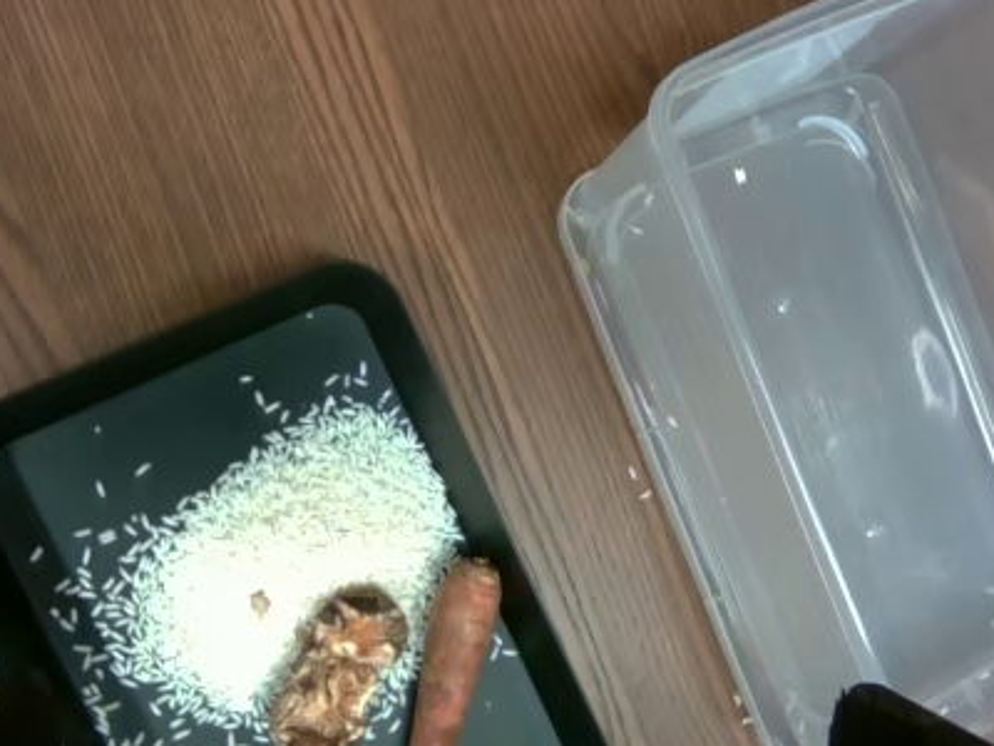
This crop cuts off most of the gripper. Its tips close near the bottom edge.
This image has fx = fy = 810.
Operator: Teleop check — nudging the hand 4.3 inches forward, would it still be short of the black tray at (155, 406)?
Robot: yes
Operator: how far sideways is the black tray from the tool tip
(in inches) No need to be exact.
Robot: left by 5 inches
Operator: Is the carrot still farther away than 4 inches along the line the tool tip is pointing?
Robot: yes
